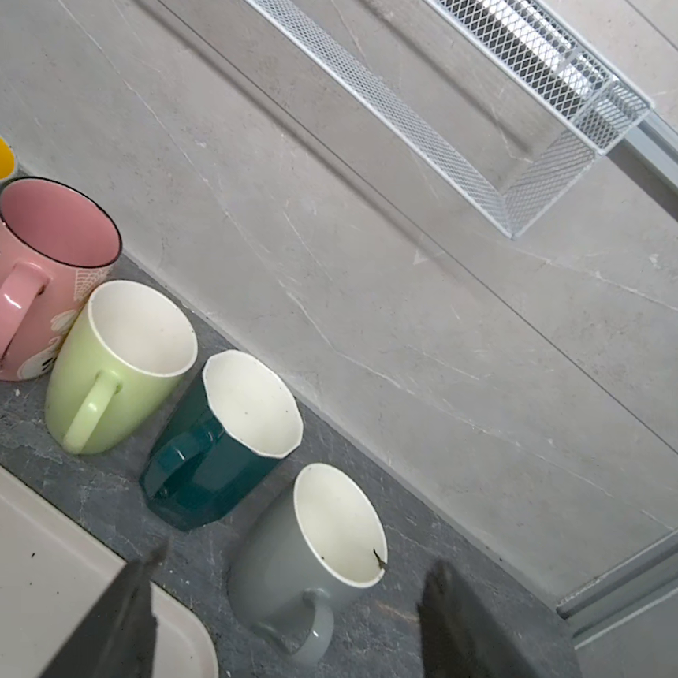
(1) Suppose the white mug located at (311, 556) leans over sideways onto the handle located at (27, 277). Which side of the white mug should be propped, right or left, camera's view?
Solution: Left.
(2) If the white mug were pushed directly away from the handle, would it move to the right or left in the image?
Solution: Right.
